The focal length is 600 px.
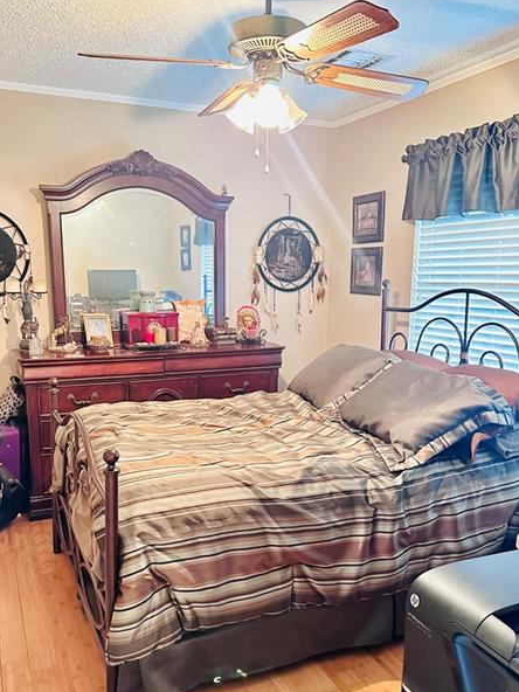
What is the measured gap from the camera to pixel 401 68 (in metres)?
3.51

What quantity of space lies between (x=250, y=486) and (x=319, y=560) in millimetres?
367

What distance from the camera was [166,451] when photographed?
94.5 inches

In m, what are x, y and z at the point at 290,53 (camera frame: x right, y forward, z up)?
(0.11, 2.22, 1.04)

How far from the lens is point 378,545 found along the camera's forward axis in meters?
2.20

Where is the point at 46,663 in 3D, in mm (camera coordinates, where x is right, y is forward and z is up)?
(-815, 2190, -1212)

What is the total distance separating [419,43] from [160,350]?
2.22 m

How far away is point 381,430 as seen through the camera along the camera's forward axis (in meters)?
2.59

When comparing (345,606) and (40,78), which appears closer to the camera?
(345,606)

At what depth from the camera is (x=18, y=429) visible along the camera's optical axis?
3530 mm

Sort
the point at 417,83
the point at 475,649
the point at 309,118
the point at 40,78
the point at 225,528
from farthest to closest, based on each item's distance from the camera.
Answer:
the point at 309,118, the point at 40,78, the point at 417,83, the point at 225,528, the point at 475,649

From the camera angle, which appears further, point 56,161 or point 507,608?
point 56,161

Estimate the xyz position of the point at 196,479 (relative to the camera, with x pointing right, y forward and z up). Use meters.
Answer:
(-0.22, 2.10, -0.48)

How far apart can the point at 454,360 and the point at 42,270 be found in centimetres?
262

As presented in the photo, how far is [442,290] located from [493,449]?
1379 millimetres

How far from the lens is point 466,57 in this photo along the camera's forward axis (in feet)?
10.8

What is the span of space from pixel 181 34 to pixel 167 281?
5.41ft

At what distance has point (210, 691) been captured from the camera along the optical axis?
81.2 inches

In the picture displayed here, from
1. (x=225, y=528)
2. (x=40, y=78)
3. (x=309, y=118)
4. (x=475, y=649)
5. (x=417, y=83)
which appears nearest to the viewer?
(x=475, y=649)

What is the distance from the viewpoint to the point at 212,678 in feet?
6.68

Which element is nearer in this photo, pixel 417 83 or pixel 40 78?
pixel 417 83

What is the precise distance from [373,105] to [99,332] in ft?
7.79

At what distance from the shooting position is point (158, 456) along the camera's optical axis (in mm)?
2320
